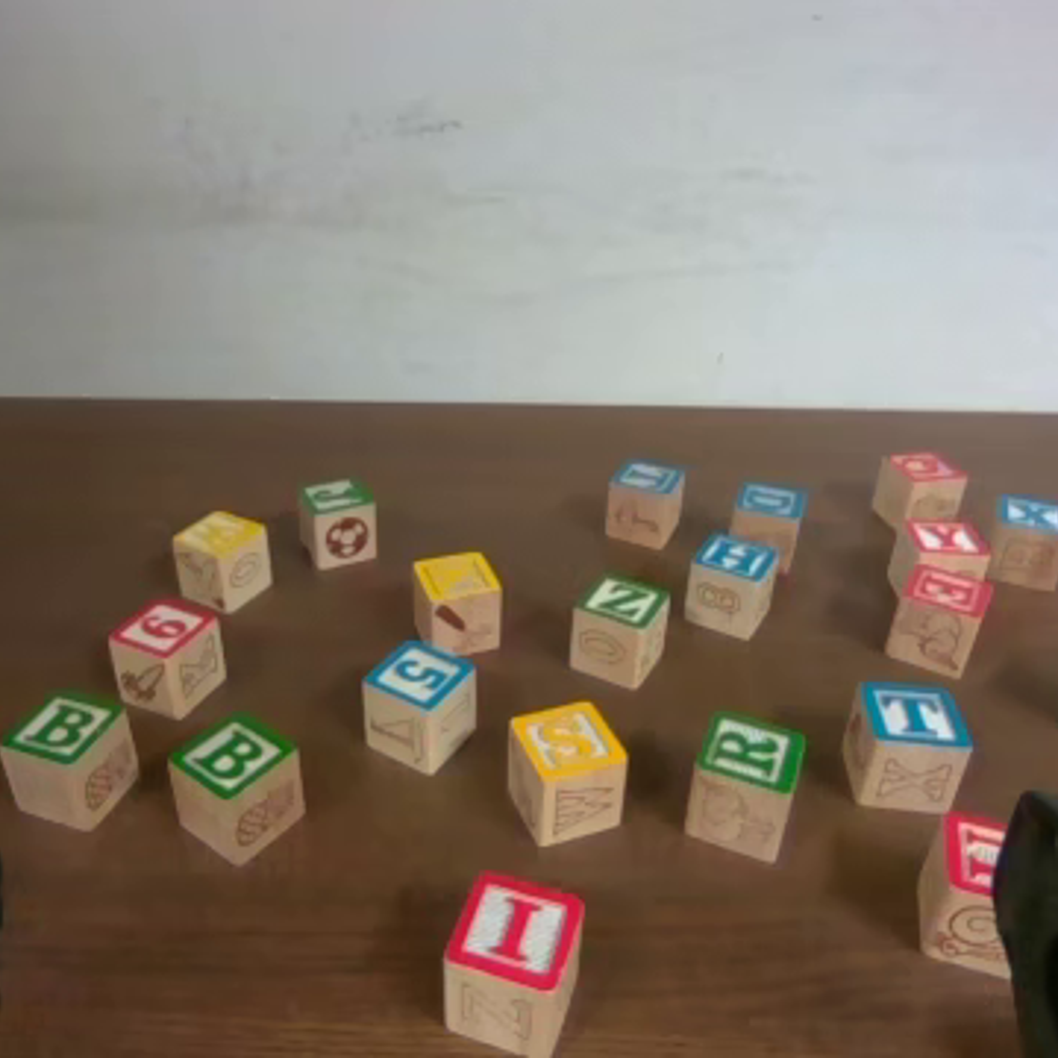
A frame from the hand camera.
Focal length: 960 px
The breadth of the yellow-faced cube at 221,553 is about 41 mm.
